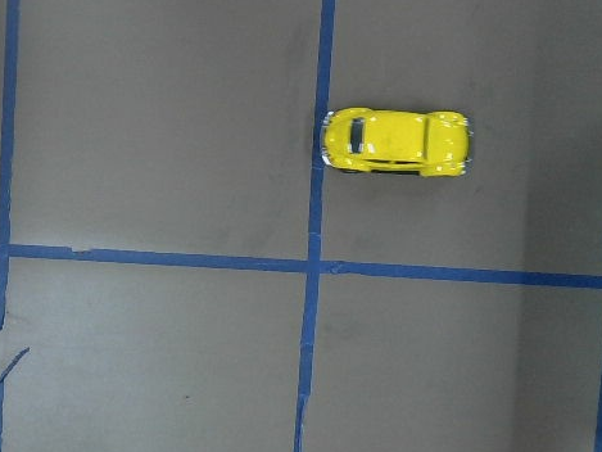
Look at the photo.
length of the car ... 11.1 cm.
the car measured width ... 4.4 cm.
